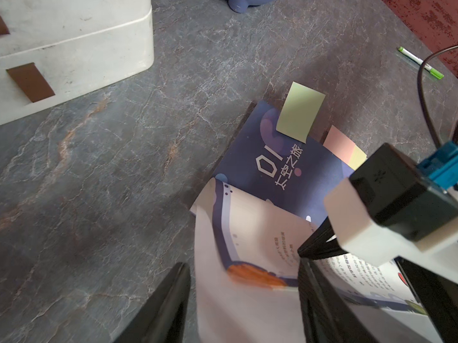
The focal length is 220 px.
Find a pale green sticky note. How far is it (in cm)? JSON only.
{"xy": [303, 100], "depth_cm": 37.4}
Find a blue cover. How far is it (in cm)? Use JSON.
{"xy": [296, 191], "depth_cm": 30.6}
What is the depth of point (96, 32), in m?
0.213
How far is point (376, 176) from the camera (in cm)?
10.9
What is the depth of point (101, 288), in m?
0.206
